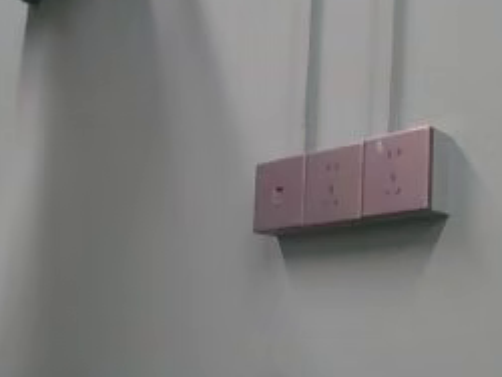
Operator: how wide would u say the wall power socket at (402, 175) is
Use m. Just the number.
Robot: 0.091
